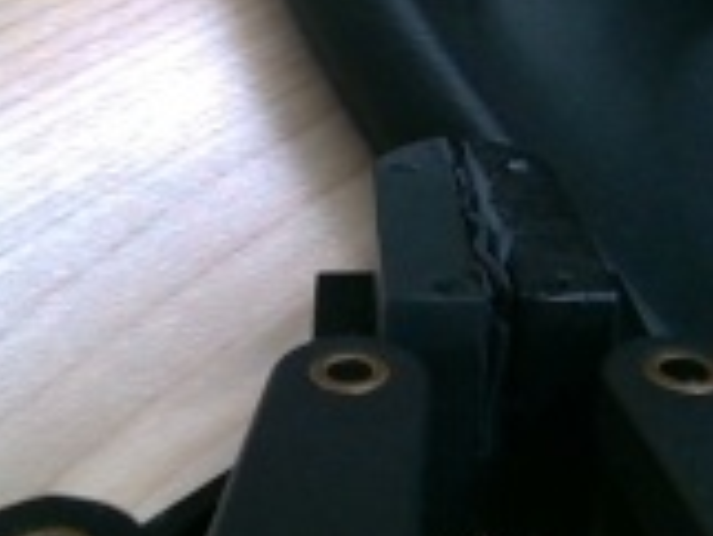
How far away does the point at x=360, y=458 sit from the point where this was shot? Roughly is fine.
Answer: 7 centimetres
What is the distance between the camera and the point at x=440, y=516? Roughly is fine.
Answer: 8 centimetres
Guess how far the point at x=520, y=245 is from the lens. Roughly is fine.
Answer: 8 centimetres
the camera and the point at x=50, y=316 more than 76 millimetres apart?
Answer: yes
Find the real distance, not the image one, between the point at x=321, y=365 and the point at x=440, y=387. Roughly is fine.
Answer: 1 centimetre
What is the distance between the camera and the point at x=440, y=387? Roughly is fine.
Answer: 8 centimetres
